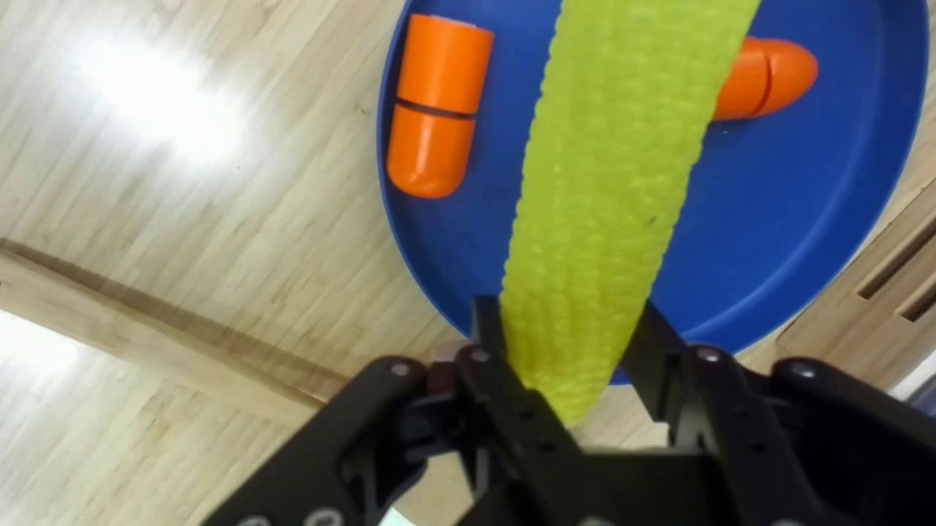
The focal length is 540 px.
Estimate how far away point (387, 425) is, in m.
0.104
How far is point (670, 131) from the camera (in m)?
0.121
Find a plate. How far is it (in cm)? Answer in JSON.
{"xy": [790, 211], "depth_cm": 28.7}
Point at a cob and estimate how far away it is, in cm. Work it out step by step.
Pixel: (621, 160)
Edge pixels: (523, 161), (677, 218)
Size in pixels = √((677 − 523)² + (218 − 161)²) = 164 px
True size ≈ 4.1 cm
Depth = focal length × true size / size in pixels = 540 × 4.1 / 164 = 13.5 cm
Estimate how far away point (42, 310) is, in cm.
22.6
